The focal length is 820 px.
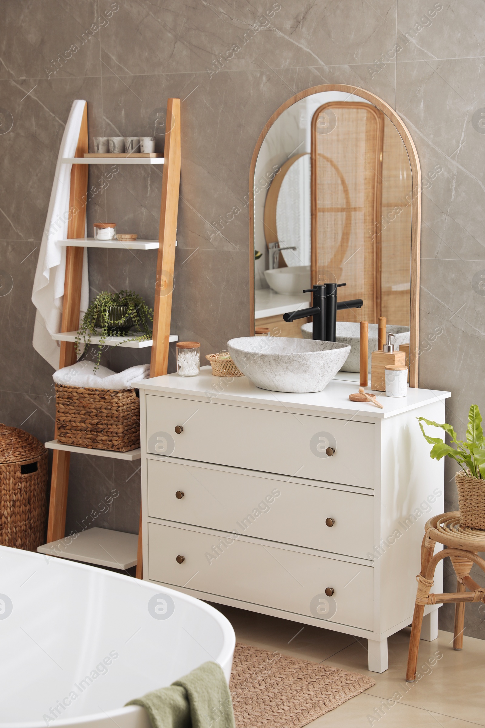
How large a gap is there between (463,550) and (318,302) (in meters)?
0.99

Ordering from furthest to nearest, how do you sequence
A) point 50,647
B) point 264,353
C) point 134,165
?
1. point 134,165
2. point 264,353
3. point 50,647

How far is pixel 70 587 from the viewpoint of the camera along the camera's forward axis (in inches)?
88.8

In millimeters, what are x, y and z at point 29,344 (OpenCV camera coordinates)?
(-979, -91, 3791)

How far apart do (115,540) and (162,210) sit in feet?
4.67

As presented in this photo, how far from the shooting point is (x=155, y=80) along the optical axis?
3285 millimetres

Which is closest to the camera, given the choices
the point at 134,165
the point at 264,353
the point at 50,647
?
the point at 50,647

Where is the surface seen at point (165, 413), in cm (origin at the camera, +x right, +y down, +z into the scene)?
(-27, 18, 291)

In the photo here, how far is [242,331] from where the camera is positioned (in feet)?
10.6

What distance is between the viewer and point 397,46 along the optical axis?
2.74m

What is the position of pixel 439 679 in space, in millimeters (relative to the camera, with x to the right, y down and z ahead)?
(617, 988, 2580)

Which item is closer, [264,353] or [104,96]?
[264,353]

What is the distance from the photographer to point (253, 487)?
2.72 metres

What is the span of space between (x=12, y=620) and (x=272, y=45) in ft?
7.01

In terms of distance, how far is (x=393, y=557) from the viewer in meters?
2.57

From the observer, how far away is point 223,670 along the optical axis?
1667mm

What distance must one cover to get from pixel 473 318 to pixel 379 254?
388 mm

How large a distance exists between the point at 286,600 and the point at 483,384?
0.97m

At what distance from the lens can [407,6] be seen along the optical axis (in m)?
2.70

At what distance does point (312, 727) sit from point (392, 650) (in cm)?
54

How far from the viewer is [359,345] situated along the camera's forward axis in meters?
2.95

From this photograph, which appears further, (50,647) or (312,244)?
(312,244)

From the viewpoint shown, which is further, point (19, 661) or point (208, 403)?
point (208, 403)
